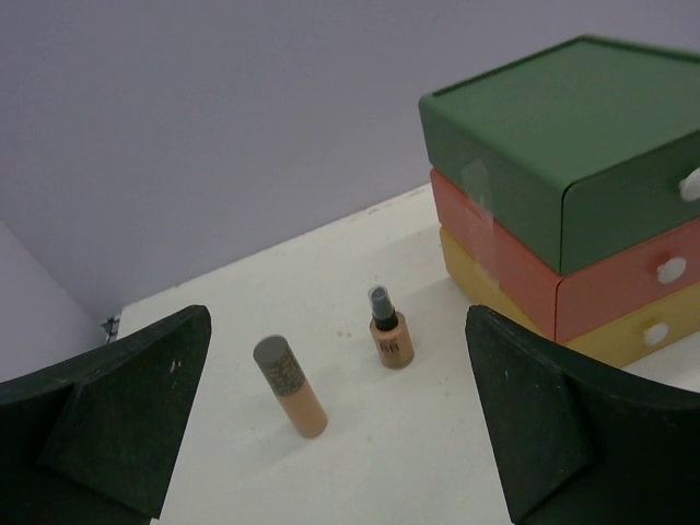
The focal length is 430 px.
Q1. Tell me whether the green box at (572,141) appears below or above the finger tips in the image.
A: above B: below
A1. A

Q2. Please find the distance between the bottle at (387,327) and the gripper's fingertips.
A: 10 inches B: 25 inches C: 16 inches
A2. A

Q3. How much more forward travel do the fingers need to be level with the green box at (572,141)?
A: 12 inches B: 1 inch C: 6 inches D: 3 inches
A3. C

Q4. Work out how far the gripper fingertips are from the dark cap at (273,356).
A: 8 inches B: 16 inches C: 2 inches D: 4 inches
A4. A

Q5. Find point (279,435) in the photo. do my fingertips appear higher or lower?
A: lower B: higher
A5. B

